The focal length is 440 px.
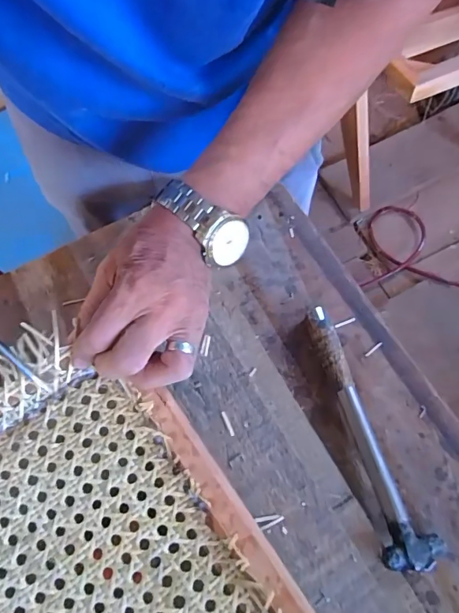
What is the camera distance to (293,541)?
1.059 ft

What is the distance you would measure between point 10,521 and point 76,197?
41.0 centimetres

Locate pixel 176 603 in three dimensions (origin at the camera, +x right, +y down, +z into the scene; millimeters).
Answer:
(-34, 187, 279)

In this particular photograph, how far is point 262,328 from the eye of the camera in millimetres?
469

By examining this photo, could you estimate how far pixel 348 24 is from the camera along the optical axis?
0.295 metres

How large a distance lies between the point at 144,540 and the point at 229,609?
0.223 ft

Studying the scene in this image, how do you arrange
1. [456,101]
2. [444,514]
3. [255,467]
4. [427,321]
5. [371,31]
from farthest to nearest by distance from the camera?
[456,101] > [427,321] > [444,514] > [255,467] > [371,31]

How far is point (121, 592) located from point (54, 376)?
151 millimetres

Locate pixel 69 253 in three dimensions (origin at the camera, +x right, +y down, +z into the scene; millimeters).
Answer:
(-183, -60, 504)

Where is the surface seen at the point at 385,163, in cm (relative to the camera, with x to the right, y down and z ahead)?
(51.0, -46.6, 145.1)

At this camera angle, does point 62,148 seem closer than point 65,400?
No

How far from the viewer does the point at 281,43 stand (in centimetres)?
31.2

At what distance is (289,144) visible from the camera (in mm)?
321

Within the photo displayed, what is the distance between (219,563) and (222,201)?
25.0cm

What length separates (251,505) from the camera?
1.089ft

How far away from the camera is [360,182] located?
4.179 ft

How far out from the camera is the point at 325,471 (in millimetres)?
397

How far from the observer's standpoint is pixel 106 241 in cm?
51.5

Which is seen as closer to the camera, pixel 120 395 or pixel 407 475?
pixel 120 395

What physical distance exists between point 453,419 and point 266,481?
0.209m

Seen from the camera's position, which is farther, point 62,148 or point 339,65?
point 62,148

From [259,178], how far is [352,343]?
21.2 centimetres

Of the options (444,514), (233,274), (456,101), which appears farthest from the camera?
(456,101)
